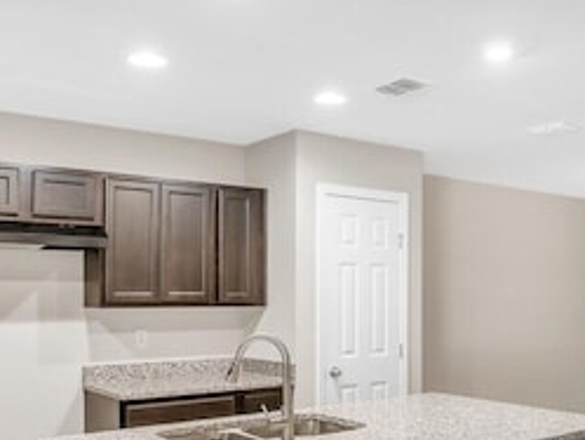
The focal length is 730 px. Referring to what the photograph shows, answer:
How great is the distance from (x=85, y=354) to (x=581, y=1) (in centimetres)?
346

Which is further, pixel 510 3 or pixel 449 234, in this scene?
pixel 449 234

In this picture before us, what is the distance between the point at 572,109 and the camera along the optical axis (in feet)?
13.3

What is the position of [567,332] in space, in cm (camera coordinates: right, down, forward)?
(278, 113, 698)

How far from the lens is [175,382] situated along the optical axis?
465 cm

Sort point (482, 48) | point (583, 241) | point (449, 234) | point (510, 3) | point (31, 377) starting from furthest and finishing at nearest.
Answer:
point (583, 241) → point (449, 234) → point (31, 377) → point (482, 48) → point (510, 3)

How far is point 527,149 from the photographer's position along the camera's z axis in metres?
5.12

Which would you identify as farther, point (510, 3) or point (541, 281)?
point (541, 281)

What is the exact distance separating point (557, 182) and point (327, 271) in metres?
2.86

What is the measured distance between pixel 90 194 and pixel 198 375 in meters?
1.33

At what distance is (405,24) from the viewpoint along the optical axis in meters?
2.93

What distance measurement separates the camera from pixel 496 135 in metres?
4.74

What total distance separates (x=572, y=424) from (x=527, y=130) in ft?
7.60

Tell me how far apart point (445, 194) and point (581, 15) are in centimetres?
356

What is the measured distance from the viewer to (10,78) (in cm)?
390

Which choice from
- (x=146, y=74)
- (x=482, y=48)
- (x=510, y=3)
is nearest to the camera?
(x=510, y=3)

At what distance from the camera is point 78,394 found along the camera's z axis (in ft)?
15.1

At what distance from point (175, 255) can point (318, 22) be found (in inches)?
85.3

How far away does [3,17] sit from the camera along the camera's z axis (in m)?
3.10

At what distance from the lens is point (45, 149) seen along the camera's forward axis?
4653 millimetres

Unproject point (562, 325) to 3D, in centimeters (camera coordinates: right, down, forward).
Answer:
(271, 106, 695)

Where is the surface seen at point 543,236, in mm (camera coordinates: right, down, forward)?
(2479, 161, 6921)

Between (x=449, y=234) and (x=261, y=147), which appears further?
(x=449, y=234)
